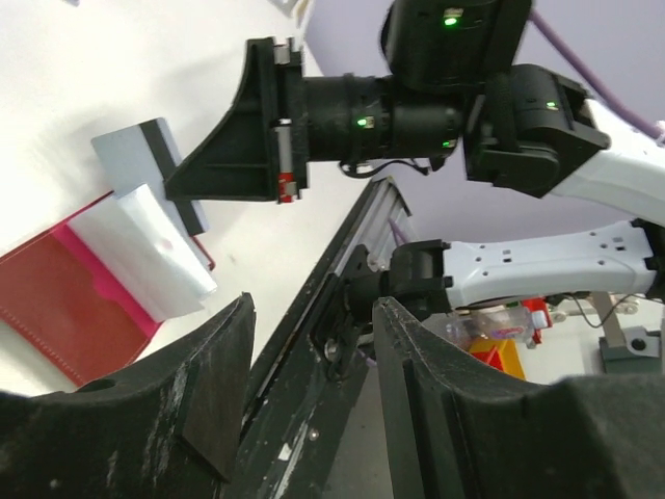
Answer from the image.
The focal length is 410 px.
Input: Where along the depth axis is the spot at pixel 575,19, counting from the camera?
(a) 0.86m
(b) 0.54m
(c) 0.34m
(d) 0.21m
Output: (b) 0.54m
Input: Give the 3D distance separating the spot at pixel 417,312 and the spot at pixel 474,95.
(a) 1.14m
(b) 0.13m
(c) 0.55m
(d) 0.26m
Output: (d) 0.26m
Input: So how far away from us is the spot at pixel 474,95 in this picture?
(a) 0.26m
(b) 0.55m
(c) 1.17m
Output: (a) 0.26m
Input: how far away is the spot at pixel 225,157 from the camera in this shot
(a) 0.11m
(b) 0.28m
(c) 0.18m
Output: (b) 0.28m
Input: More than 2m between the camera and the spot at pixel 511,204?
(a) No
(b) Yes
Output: (a) No
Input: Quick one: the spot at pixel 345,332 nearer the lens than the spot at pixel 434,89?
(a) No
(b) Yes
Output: (a) No
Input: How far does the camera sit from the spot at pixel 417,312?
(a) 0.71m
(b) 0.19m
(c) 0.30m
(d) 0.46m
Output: (d) 0.46m
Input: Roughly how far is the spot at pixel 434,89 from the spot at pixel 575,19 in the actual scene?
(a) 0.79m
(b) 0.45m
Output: (b) 0.45m
